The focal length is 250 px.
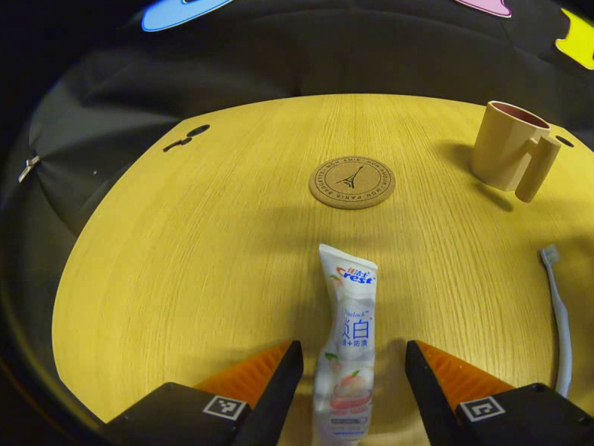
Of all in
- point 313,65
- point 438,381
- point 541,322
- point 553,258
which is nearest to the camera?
point 438,381

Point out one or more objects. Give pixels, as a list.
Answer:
- white printed toothpaste tube (346, 348)

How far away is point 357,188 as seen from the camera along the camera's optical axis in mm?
234

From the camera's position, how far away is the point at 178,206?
27.4 centimetres

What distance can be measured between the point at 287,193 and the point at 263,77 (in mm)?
392

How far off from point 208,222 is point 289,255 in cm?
10.4

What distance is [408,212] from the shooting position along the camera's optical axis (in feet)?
0.669

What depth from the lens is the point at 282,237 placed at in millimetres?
209

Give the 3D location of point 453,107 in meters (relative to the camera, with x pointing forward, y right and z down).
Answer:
(0.368, 0.299, -0.287)

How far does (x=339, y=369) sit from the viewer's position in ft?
0.345

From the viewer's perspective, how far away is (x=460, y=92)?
37.0cm

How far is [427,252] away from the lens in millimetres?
168

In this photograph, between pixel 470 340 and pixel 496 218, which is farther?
pixel 496 218

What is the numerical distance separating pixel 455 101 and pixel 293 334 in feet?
1.928

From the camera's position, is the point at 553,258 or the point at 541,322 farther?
the point at 553,258

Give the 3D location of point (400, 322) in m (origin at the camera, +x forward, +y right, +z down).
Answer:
(0.135, 0.065, 0.074)

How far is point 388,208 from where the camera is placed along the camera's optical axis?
0.212 meters

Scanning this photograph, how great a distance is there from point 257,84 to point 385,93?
0.937 ft
